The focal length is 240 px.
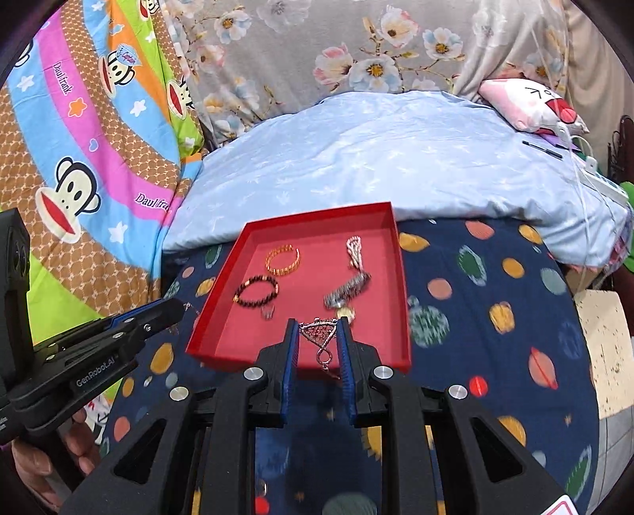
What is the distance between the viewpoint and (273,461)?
0.183 metres

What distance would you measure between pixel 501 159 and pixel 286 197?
19.08 inches

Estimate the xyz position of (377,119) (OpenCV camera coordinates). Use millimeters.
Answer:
(196, -492, 700)

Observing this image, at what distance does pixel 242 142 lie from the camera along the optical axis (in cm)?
85.2

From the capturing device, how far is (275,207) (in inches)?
17.29

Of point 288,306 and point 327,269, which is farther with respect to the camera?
point 327,269

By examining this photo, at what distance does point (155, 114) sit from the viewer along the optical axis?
57.9 cm

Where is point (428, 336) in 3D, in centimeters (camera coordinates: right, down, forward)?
(11.6, 7.4, 23.5)

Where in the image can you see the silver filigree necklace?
(318,332)

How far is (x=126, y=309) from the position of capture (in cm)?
39.0

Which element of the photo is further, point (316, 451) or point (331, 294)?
point (331, 294)

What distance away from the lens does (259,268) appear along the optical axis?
38.4 centimetres

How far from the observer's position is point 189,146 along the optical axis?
0.808m

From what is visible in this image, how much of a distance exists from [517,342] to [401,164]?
0.386 m

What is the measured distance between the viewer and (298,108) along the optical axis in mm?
946

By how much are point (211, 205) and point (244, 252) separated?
8.63 inches

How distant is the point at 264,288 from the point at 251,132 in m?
0.848
